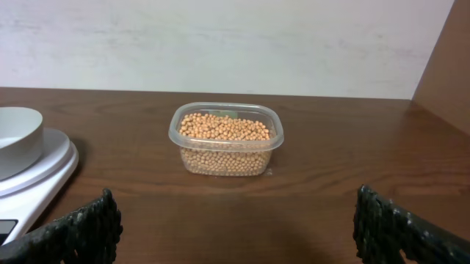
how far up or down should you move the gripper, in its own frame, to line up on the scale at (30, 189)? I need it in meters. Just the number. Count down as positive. 0.108
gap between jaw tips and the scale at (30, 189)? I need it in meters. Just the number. 0.302
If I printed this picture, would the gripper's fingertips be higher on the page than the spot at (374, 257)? yes
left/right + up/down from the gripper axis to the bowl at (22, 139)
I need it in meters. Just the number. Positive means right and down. -0.236, 0.047
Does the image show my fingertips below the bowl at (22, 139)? yes
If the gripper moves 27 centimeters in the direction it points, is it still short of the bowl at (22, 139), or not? no
